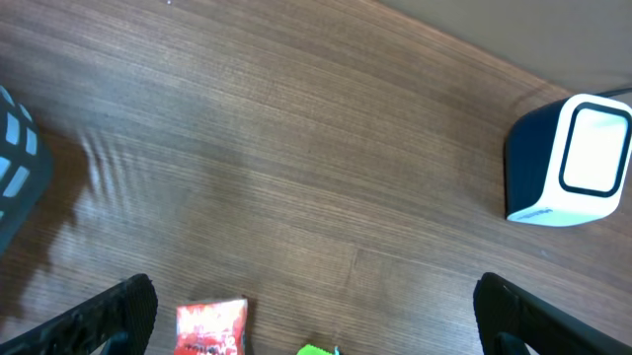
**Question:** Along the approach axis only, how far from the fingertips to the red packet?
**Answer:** 3.7 inches or so.

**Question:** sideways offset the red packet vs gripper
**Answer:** That's 3.0 inches to the left.

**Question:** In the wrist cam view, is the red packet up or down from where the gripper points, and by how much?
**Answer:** Around 5.0 inches down, I think.

